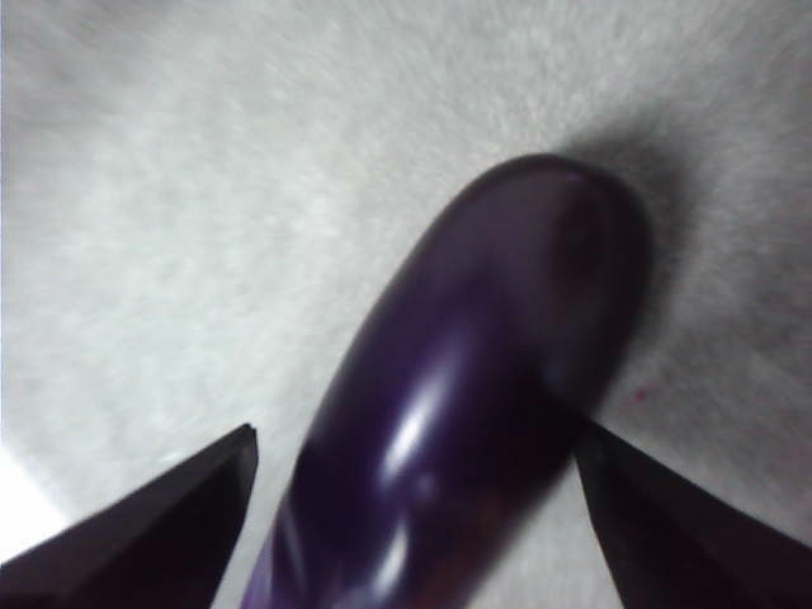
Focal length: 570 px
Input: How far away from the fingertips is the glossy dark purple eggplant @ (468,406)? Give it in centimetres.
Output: 3.0cm
